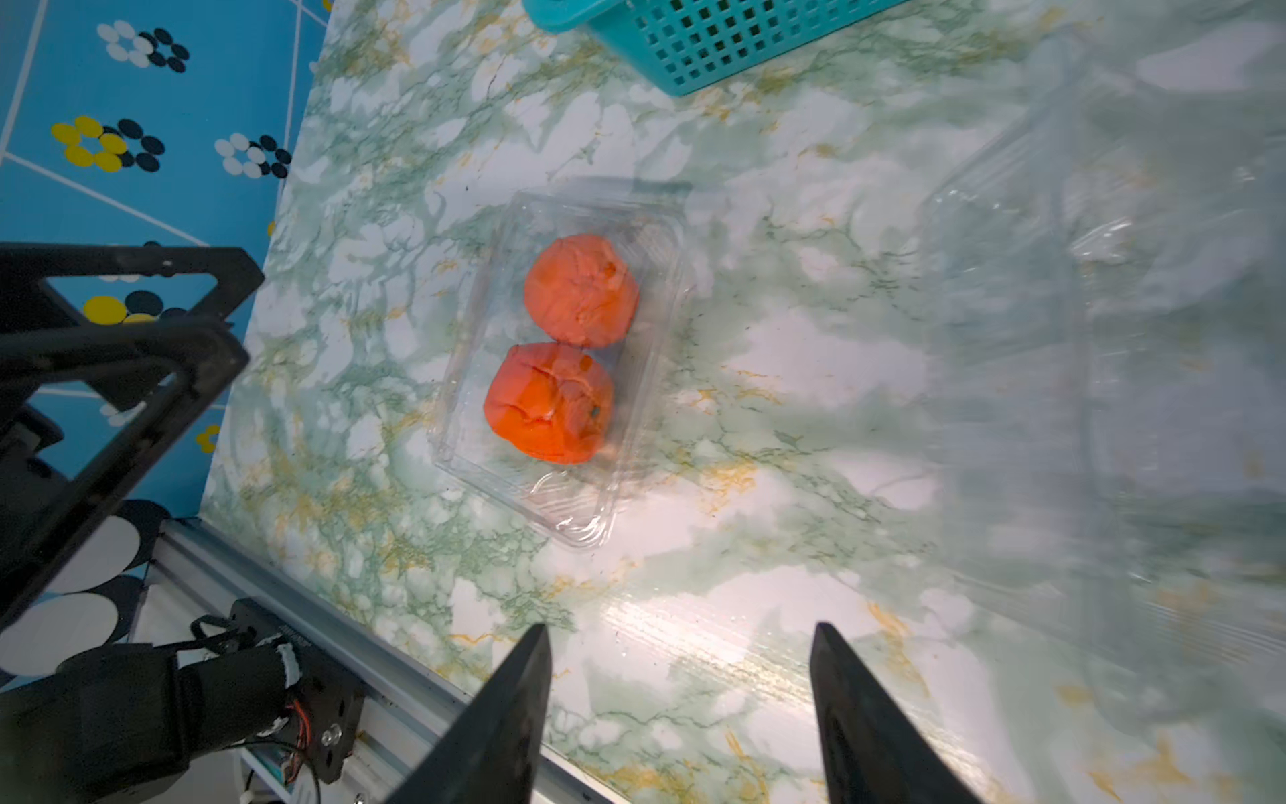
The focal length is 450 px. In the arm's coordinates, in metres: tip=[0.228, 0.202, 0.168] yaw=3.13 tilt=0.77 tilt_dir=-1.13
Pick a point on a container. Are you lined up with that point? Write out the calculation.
Container: at (560, 495)
Going straight down, the gripper lands at: (786, 560)
Offset right in the image: about -0.146 m
Offset up in the image: about 0.031 m
Image right, in the arm's axes = (cos(yaw), sin(yaw)) = (cos(3.13), sin(3.13)) = (-1.000, 0.012)
Image up, in the arm's axes = (-sin(yaw), cos(yaw)) = (-0.012, -1.000)
Move = offset right * image right + offset up * image up = -0.146 * (-1.000, 0.012) + 0.031 * (-0.012, -1.000) = (0.146, -0.033) m
New position = tip + move = (0.228, 0.202) + (0.146, -0.033) = (0.374, 0.169) m
Length of the move = sqrt(0.146^2 + (-0.033)^2) = 0.150 m
Lined up (within 0.02 m)? 0.150 >= 0.02, so no
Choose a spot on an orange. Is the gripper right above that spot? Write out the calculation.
Orange: at (546, 406)
Going straight down, the gripper lands at: (786, 560)
Offset right in the image: about -0.116 m
Offset up in the image: about 0.076 m
Image right, in the arm's axes = (cos(yaw), sin(yaw)) = (cos(3.13), sin(3.13)) = (-1.000, 0.012)
Image up, in the arm's axes = (-sin(yaw), cos(yaw)) = (-0.012, -1.000)
Move = offset right * image right + offset up * image up = -0.116 * (-1.000, 0.012) + 0.076 * (-0.012, -1.000) = (0.115, -0.077) m
New position = tip + move = (0.228, 0.202) + (0.115, -0.077) = (0.343, 0.125) m
Length of the move = sqrt(0.115^2 + (-0.077)^2) = 0.138 m
Lined up (within 0.02 m)? 0.138 >= 0.02, so no
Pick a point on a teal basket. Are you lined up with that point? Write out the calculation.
Teal basket: at (690, 43)
Going straight down, the gripper lands at: (786, 560)
Offset right in the image: about -0.033 m
Offset up in the image: about 0.271 m
Image right, in the arm's axes = (cos(yaw), sin(yaw)) = (cos(3.13), sin(3.13)) = (-1.000, 0.012)
Image up, in the arm's axes = (-sin(yaw), cos(yaw)) = (-0.012, -1.000)
Move = offset right * image right + offset up * image up = -0.033 * (-1.000, 0.012) + 0.271 * (-0.012, -1.000) = (0.030, -0.271) m
New position = tip + move = (0.228, 0.202) + (0.030, -0.271) = (0.258, -0.069) m
Length of the move = sqrt(0.030^2 + (-0.271)^2) = 0.273 m
Lined up (within 0.02 m)? 0.273 >= 0.02, so no
